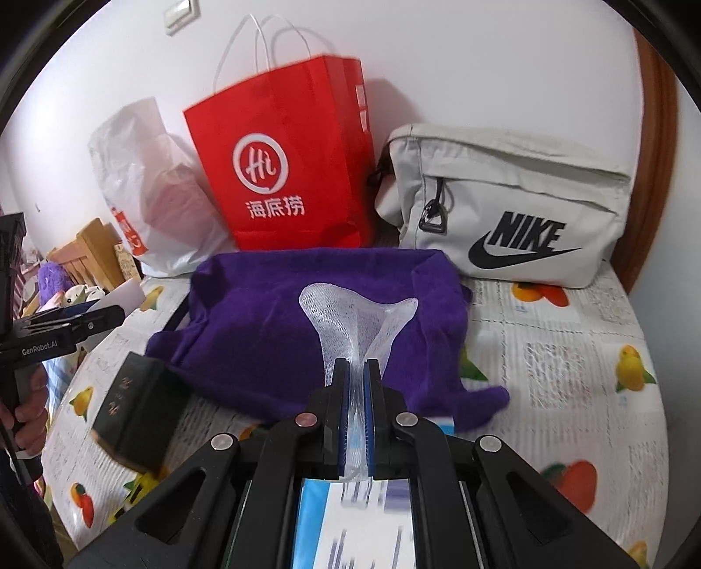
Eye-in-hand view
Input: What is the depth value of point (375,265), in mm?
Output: 329 millimeters
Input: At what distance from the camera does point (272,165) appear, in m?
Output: 0.296 meters
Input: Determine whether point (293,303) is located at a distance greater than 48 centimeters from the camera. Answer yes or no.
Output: no
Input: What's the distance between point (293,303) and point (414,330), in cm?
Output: 15.1 centimeters
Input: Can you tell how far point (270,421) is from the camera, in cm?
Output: 21.5 centimeters
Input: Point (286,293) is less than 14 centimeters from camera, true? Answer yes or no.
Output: no
